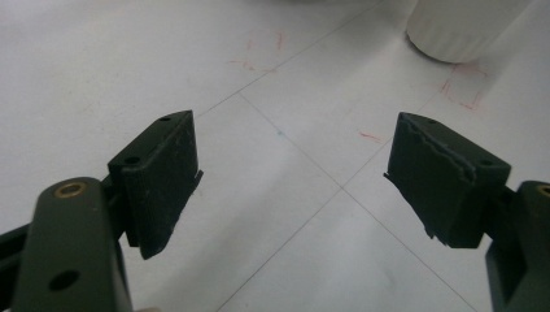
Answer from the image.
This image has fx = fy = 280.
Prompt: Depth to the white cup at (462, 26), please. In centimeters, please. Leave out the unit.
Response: 18.7

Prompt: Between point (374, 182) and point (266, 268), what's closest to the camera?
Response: point (266, 268)

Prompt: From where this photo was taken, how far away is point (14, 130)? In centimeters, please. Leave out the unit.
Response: 16.3

